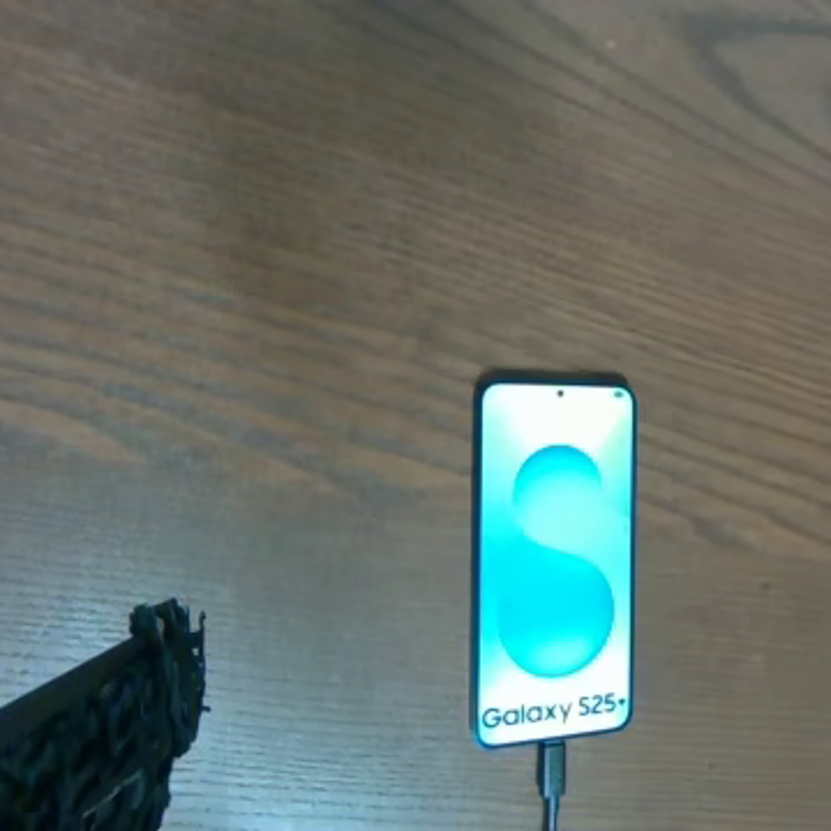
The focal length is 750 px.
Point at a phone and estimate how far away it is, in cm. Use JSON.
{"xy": [552, 418], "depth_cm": 33.2}
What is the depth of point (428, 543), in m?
0.319
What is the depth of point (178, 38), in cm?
28.7
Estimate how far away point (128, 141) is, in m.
0.280
